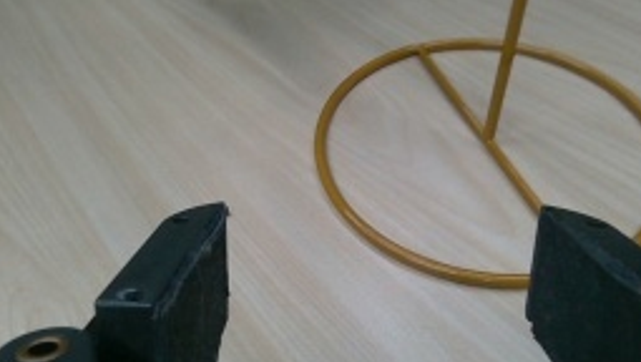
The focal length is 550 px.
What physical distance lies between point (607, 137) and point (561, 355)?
198 millimetres

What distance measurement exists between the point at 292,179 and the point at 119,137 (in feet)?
0.310

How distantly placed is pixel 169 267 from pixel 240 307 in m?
0.133

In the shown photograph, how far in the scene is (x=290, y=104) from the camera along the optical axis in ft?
0.935

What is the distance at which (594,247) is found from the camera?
0.083m

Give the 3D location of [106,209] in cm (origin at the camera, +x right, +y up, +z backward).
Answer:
(-9.4, -1.3, -24.2)

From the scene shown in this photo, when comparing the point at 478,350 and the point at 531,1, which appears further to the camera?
the point at 531,1

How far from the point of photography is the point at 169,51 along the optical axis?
32.4 cm

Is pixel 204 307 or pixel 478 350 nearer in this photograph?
pixel 204 307

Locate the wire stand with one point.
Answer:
(498, 157)

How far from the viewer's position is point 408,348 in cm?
19.0

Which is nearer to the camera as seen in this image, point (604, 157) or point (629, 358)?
point (629, 358)

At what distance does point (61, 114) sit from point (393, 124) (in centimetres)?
17.4

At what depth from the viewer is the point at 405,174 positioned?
246 millimetres

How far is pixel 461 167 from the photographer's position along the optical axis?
0.248 m

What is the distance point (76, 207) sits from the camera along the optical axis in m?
0.244

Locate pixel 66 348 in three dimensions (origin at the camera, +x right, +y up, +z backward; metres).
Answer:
(-0.030, -0.020, -0.065)

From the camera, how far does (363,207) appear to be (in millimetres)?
235
